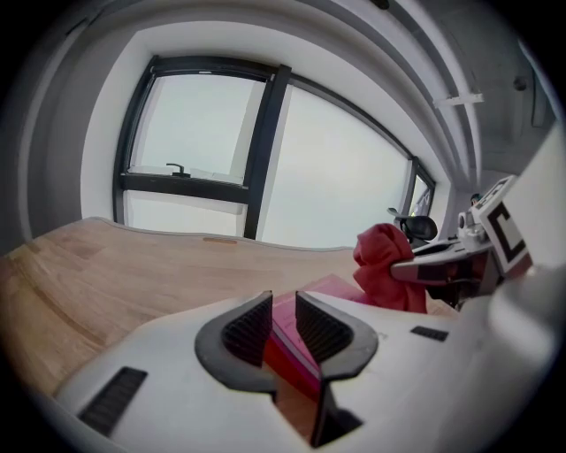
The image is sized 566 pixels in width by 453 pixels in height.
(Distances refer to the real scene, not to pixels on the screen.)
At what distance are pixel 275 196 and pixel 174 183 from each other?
631mm

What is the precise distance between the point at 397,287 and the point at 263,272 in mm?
272

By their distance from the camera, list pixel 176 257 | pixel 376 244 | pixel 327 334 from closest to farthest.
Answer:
pixel 327 334
pixel 376 244
pixel 176 257

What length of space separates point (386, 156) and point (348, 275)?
133.3 centimetres

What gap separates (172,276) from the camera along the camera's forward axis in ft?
0.722

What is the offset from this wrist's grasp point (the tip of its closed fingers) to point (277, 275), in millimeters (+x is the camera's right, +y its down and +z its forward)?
(-22, 70, 210)

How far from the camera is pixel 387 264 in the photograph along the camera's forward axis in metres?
0.150

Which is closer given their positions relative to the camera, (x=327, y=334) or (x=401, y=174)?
(x=327, y=334)

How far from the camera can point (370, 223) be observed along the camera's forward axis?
1178 mm

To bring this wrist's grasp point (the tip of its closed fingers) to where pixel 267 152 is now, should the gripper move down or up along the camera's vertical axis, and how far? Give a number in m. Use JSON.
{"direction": "up", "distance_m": 0.466}

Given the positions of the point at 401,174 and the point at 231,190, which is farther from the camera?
the point at 401,174

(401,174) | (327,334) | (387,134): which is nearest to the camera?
(327,334)

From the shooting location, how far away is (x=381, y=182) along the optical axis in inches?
42.97

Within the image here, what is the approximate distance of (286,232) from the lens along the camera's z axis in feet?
3.188

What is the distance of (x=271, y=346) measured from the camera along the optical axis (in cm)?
11.6

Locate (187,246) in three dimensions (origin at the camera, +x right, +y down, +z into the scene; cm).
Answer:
(-28.9, 6.2, 35.1)

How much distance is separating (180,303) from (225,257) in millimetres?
183

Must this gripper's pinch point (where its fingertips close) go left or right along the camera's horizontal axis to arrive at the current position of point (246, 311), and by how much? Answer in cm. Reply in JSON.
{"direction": "left", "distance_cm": 3.1}

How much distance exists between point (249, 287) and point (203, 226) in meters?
0.702

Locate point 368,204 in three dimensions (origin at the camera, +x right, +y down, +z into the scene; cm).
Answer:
(79.2, -19.6, 110.8)

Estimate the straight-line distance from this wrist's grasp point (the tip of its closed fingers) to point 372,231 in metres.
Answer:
0.146

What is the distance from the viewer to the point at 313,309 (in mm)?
77

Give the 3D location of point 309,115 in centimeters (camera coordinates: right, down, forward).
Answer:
(18.7, -78.5, 78.1)

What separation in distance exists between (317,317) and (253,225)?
0.747 m

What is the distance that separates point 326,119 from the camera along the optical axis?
814 millimetres

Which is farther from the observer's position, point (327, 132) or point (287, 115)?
point (327, 132)

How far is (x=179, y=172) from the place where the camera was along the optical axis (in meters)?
0.652
